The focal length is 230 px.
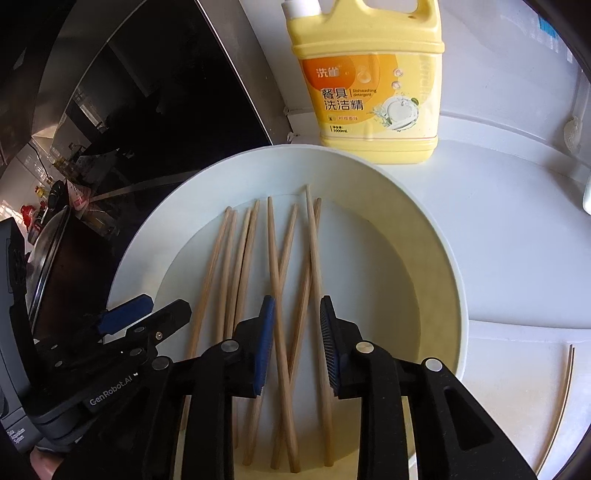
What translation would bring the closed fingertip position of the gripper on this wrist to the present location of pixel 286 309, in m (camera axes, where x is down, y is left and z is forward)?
(0.008, 0.009, 0.045)

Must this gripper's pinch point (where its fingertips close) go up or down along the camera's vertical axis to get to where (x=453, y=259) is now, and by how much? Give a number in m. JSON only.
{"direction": "up", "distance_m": 0.033}

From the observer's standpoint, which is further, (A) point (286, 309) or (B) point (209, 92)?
(B) point (209, 92)

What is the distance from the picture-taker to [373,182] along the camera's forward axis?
153 millimetres

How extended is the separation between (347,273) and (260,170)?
0.408 ft

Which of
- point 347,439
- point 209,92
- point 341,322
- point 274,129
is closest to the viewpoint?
point 341,322

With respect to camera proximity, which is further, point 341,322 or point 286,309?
point 286,309

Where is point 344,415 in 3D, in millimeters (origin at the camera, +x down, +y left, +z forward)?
(115, -33, 127)

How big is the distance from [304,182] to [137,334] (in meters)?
0.182

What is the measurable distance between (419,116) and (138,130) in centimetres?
40.6

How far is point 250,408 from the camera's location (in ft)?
0.473

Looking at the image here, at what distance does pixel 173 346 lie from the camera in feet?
0.614

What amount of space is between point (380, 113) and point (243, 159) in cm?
14.0

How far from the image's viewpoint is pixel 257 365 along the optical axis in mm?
74

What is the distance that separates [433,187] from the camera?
21.3 centimetres

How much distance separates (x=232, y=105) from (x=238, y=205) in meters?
0.123

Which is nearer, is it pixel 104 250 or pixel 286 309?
pixel 286 309

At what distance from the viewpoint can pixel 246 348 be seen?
8.1 centimetres

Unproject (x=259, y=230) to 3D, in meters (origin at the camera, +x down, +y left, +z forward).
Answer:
(-0.021, 0.036, 0.218)

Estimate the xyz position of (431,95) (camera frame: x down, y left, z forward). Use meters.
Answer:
(-0.145, -0.124, 0.146)

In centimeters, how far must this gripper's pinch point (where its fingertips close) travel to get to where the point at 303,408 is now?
7.7

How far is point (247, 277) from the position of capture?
19.7cm

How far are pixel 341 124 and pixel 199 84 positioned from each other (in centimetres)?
17.1

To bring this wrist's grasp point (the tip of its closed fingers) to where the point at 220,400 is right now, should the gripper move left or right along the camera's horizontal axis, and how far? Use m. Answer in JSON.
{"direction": "left", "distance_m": 0.023}

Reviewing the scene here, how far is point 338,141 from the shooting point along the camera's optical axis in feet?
0.749

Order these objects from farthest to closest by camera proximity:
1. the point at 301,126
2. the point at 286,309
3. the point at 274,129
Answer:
the point at 301,126, the point at 274,129, the point at 286,309

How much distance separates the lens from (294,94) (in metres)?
0.267
